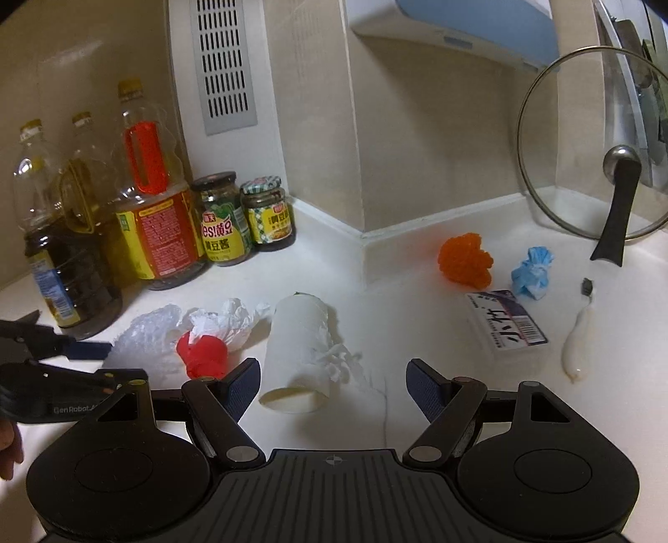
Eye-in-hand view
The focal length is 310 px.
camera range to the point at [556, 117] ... 406 mm
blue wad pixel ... [532, 271]
